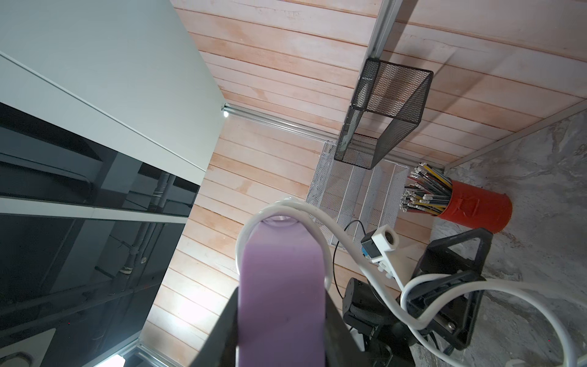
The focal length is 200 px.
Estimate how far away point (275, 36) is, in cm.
52.7
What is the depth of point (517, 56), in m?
0.367
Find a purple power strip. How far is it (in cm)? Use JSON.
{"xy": [280, 286], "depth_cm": 7.8}
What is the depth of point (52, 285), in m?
1.784
